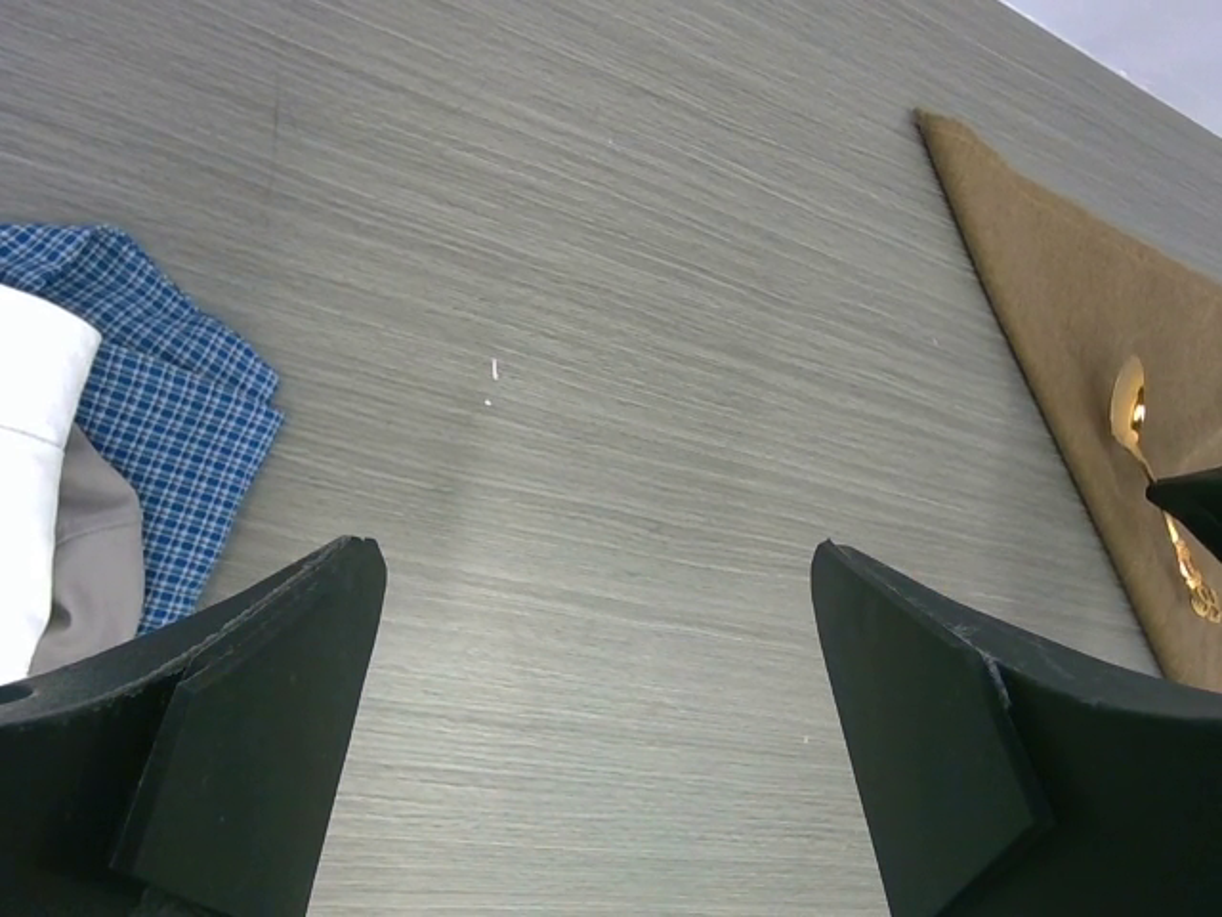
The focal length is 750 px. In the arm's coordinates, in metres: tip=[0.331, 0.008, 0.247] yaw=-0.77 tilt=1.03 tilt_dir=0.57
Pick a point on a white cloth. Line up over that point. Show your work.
White cloth: at (48, 348)
Where the gripper would land: (430, 550)
Gap right in the image ≈ -0.145 m
Gap up in the image ≈ 0.072 m
Image right, in the arm's axes = (cos(yaw), sin(yaw)) = (cos(-0.77), sin(-0.77)) = (0.718, -0.696)
Image up, in the arm's axes = (-sin(yaw), cos(yaw)) = (0.696, 0.718)
Move = gap right × image right + gap up × image up = -0.145 × (0.718, -0.696) + 0.072 × (0.696, 0.718) = (-0.054, 0.153) m
Target = tip + move = (0.331, 0.008) + (-0.054, 0.153) = (0.277, 0.161) m
Distance to move = √((-0.054)² + 0.153²) = 0.162 m
Lined up already (within 0.02 m)? 0.162 ≥ 0.02, so no
